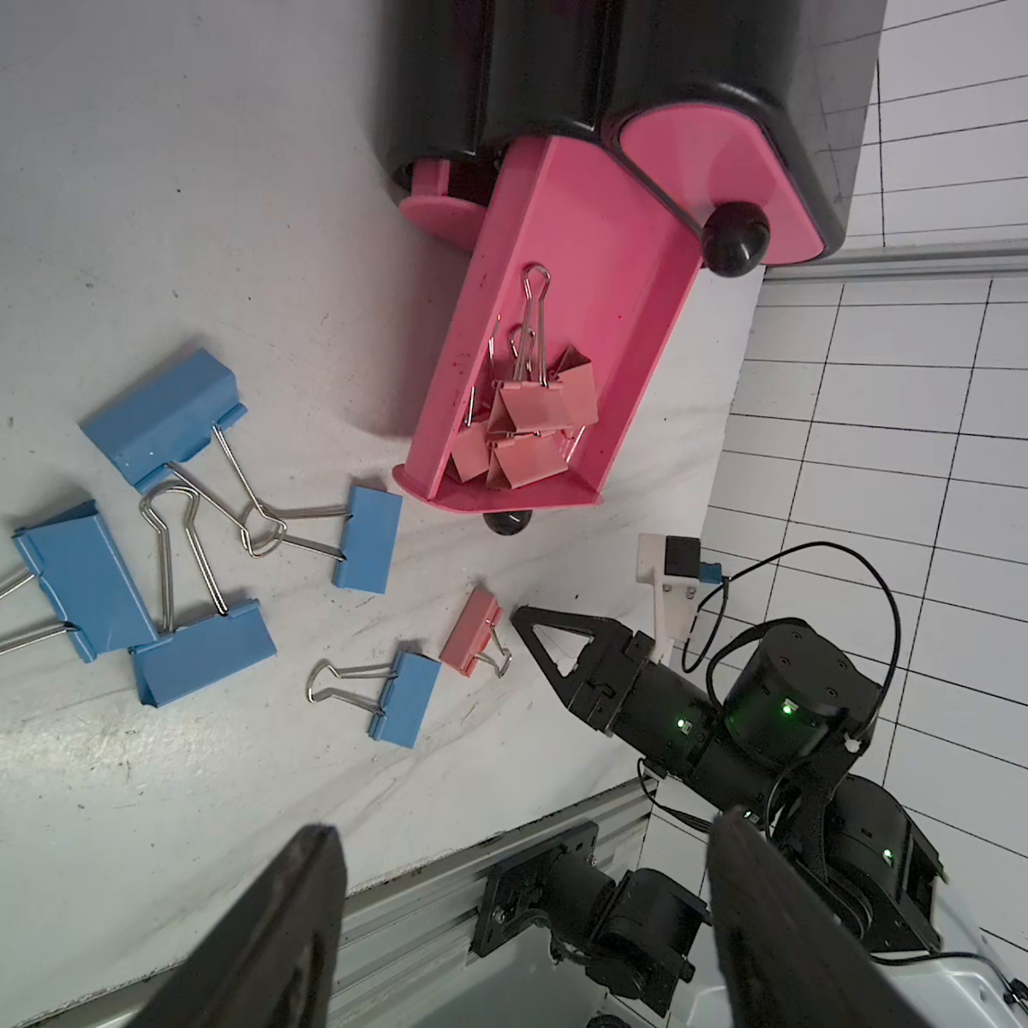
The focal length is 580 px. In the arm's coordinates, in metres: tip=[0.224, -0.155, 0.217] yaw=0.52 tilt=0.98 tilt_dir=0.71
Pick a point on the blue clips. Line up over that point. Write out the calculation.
Blue clips: at (84, 580)
Going straight down, the gripper lands at: (49, 570)
Offset right in the image ≈ 0.007 m
Offset up in the image ≈ -0.005 m
Image right, in the arm's axes = (cos(yaw), sin(yaw)) = (cos(0.52), sin(0.52)) = (0.868, 0.497)
Image up, in the arm's axes = (-sin(yaw), cos(yaw)) = (-0.497, 0.868)
Move = offset right × image right + offset up × image up = 0.007 × (0.868, 0.497) + (-0.005) × (-0.497, 0.868) = (0.009, -0.001) m
Goal = tip + move = (0.224, -0.155) + (0.009, -0.001) = (0.233, -0.156) m
Length of the move = √(0.009² + (-0.001)²) = 0.009 m
Already lined up (within 0.02 m)? 0.009 < 0.02, so yes
